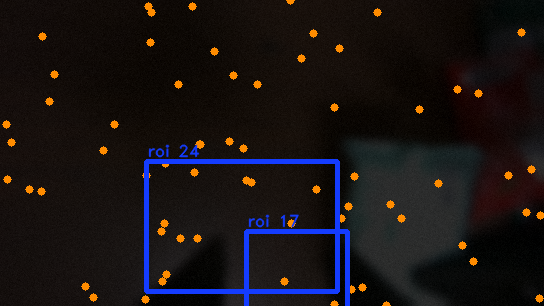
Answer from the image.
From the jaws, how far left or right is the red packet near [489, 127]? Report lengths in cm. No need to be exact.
Right 20 cm
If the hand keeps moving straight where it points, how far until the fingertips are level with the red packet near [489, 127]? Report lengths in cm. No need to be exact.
17 cm
